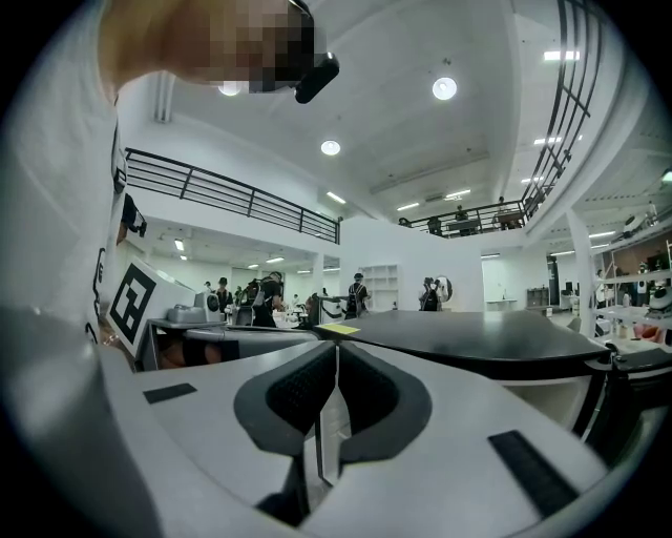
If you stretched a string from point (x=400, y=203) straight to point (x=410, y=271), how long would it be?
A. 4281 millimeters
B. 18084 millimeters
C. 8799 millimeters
A.
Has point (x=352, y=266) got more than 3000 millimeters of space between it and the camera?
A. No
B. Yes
B.
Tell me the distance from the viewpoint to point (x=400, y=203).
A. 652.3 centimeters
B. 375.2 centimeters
A.
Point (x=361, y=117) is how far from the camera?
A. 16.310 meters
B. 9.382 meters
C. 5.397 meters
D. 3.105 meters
D.
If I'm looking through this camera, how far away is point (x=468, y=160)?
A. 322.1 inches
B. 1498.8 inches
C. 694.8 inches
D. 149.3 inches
D.
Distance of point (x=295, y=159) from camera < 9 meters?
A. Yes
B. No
A.
